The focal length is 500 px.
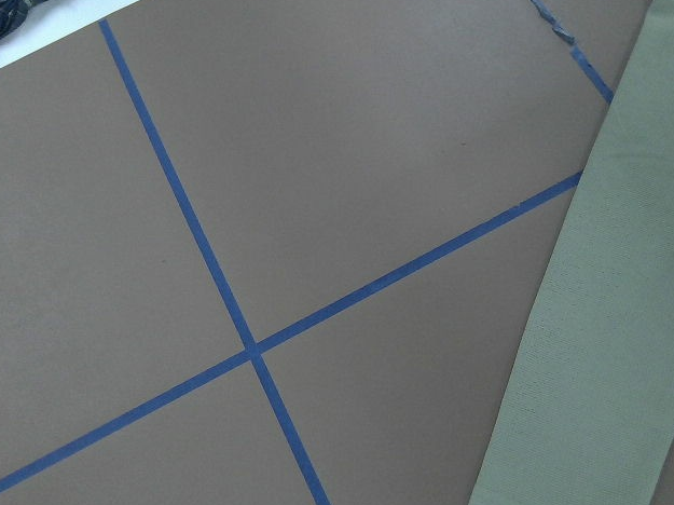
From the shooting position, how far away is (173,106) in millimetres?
507

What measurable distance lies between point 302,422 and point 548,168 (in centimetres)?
31.3

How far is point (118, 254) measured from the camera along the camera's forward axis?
0.468 metres

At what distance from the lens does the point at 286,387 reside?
0.424 m

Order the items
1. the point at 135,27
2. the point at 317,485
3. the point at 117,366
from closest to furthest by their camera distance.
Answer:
the point at 317,485
the point at 117,366
the point at 135,27

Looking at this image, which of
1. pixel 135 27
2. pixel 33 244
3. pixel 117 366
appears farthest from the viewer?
pixel 135 27

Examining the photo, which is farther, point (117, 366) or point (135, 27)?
point (135, 27)

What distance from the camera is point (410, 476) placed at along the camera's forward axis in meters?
0.397

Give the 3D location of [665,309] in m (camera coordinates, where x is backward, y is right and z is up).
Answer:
(-0.414, 0.273, -0.047)

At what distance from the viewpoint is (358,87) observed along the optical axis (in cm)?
49.5

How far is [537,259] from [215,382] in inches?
11.71

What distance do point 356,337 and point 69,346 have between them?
0.842 ft

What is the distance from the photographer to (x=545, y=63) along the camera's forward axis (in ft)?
1.595

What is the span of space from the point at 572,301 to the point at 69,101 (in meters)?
0.523

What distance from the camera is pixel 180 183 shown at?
0.483 meters

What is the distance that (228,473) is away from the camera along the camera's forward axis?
0.408 m

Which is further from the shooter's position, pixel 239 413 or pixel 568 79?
pixel 568 79

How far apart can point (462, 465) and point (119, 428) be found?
286mm

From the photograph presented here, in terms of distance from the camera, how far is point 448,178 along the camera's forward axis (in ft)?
1.517

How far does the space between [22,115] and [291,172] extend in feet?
0.964

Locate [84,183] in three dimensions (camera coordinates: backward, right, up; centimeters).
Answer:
(-49.1, -24.7, 6.7)

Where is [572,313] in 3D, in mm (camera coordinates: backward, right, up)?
(-420, 197, -51)
